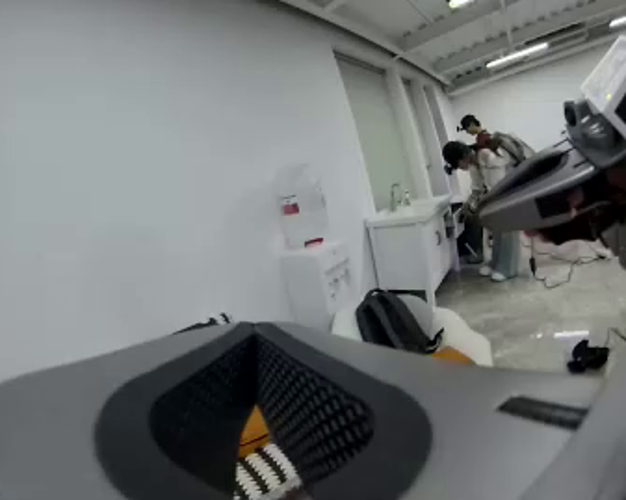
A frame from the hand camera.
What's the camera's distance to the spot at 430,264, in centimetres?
I'd estimate 212.6 cm.
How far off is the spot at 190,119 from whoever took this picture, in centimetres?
Approximately 116.4 cm.
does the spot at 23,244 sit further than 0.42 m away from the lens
Yes
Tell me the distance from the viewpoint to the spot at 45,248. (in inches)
Depth: 29.2 in.
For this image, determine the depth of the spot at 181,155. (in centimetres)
Somewhere near 113.9 cm.
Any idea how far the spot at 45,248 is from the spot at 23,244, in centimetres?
It comes to 8.6 cm.
